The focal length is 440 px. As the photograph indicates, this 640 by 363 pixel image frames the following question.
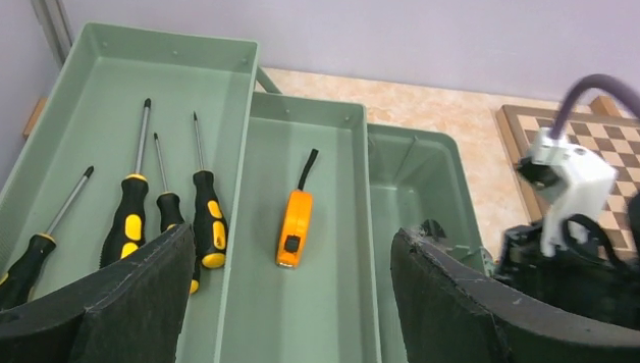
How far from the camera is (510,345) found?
0.235 feet

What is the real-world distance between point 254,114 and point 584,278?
13.66 inches

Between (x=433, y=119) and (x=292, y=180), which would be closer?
(x=292, y=180)

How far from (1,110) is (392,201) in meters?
0.542

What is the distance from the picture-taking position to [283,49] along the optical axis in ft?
2.366

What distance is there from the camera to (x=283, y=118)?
50.4cm

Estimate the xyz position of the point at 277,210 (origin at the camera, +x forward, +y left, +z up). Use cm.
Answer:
(43.8, 4.3, -2.9)

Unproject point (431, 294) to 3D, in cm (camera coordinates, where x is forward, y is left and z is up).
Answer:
(10.8, -2.7, -2.7)

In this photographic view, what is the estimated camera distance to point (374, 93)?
2.483 feet

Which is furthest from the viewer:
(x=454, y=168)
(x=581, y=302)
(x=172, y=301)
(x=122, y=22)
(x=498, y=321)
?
(x=122, y=22)

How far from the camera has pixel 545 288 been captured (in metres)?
0.303

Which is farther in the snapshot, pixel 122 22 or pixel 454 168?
pixel 122 22

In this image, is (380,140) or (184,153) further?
(380,140)

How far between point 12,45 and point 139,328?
63.4 centimetres

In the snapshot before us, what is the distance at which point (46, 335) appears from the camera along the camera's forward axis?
0.059 m

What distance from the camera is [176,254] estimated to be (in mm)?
126

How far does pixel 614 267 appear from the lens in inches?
11.12

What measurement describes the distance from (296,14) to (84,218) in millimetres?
466

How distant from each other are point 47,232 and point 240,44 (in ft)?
0.789

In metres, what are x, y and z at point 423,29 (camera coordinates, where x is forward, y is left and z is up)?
(0.697, -0.160, 0.238)

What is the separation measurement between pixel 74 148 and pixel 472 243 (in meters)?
0.408

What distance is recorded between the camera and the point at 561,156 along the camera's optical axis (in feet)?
0.994

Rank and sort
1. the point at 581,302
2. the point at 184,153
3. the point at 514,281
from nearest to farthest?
1. the point at 581,302
2. the point at 514,281
3. the point at 184,153
